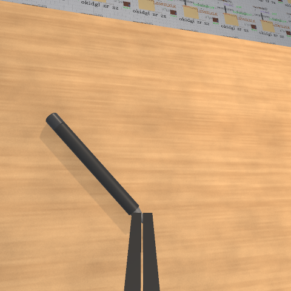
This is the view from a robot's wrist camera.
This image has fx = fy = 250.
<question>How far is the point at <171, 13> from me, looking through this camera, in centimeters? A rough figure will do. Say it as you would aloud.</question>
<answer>one hundred forty-nine centimetres</answer>
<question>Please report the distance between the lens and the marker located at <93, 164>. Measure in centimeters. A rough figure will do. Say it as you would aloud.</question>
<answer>twenty-one centimetres</answer>
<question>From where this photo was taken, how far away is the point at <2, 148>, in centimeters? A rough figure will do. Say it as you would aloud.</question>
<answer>twenty-one centimetres</answer>
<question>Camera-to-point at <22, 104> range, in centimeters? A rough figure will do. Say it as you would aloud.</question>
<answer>twenty-two centimetres</answer>
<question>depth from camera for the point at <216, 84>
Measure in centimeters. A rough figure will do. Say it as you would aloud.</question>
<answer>thirty centimetres</answer>
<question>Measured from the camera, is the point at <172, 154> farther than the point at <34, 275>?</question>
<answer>yes</answer>
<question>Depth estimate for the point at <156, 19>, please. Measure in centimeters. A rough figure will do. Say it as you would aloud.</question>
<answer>one hundred forty-four centimetres</answer>
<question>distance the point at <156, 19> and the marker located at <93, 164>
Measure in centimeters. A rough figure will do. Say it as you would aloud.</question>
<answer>one hundred forty-five centimetres</answer>
